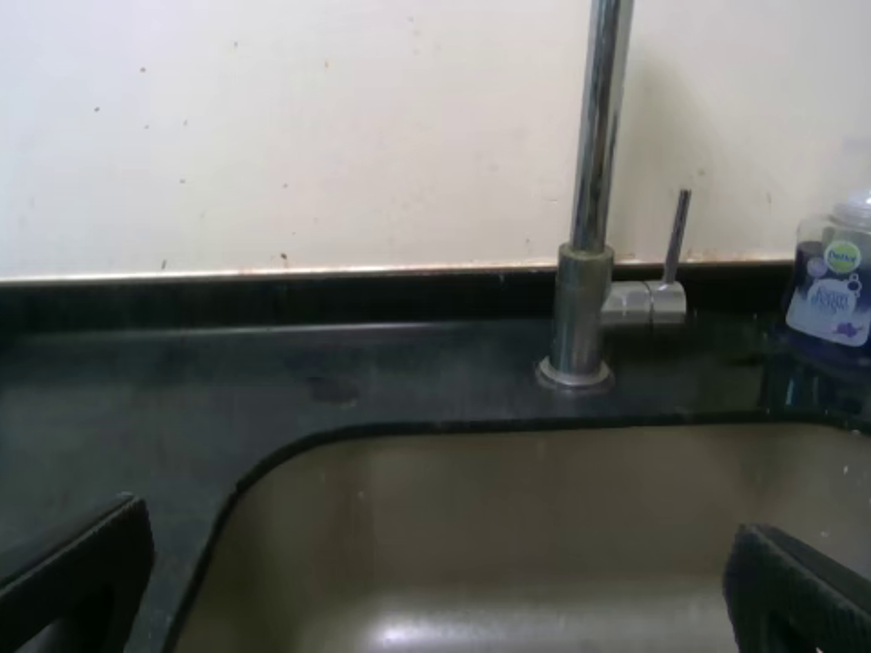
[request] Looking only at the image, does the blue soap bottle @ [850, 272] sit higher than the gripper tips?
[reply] Yes.
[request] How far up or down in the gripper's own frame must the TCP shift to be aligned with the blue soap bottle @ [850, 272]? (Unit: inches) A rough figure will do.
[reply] 3 in down.
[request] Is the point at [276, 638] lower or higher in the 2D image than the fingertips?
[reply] Lower.
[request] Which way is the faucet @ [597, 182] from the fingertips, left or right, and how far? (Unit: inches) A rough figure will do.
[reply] 4 in right.
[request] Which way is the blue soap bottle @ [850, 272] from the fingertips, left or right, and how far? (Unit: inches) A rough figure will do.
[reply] 11 in right.
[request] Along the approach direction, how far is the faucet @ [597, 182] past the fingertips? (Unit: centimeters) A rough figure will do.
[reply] 29 cm.
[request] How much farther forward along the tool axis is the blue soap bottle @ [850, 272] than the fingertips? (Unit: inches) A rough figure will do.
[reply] 12 in.
